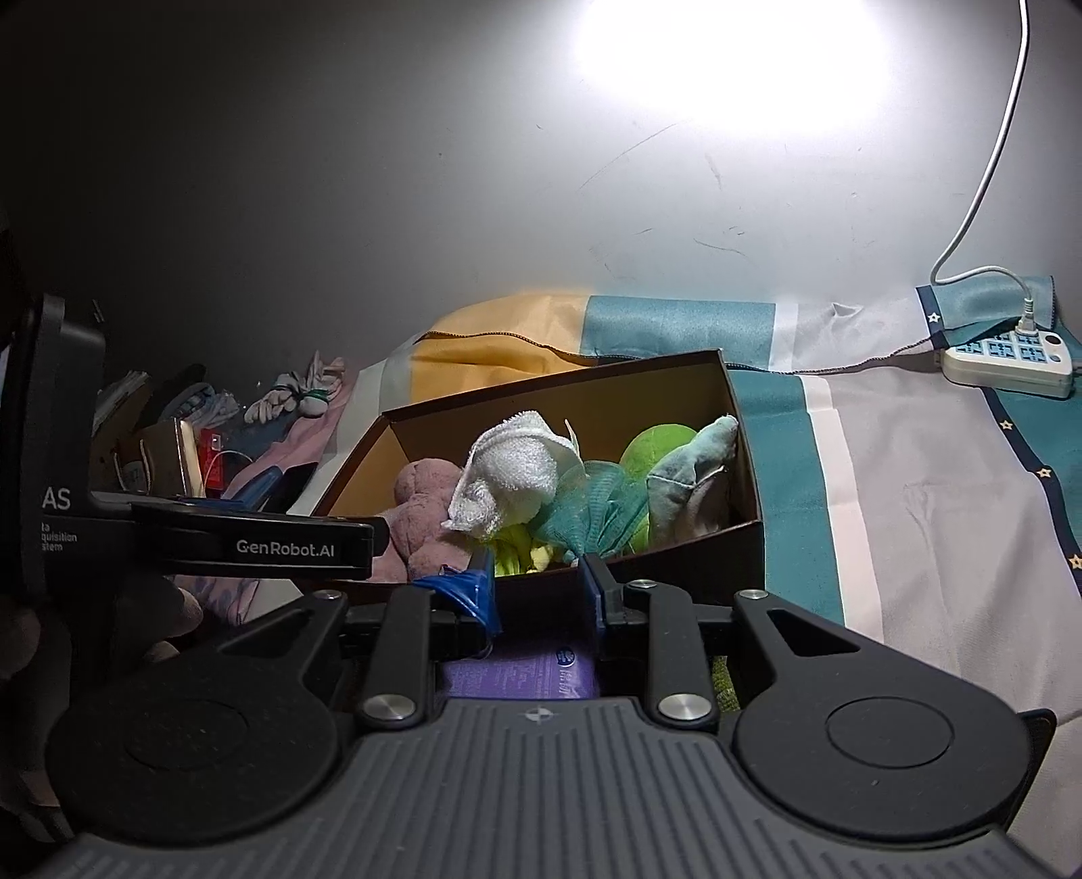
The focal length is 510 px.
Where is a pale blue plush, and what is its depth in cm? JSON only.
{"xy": [690, 460], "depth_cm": 27.5}
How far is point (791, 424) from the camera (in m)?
0.441
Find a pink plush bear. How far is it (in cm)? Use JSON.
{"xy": [423, 487], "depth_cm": 39.0}
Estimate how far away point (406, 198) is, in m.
0.639
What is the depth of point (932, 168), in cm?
38.6
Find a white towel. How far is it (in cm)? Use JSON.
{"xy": [514, 467], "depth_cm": 33.4}
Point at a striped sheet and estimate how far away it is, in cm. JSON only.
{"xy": [913, 487], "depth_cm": 32.5}
